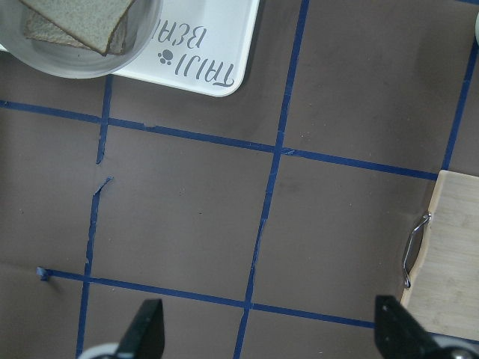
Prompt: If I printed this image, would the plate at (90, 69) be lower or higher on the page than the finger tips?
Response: In the image, the plate at (90, 69) appears higher than the finger tips.

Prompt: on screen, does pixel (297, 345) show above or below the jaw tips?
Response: Pixel (297, 345) appears below the jaw tips in the photo.

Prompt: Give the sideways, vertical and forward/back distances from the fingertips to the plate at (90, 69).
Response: Measured from the fingertips in the gripper frame, the plate at (90, 69) lies 18.8 centimetres to the left, 16.4 centimetres up and 25.9 centimetres forward.

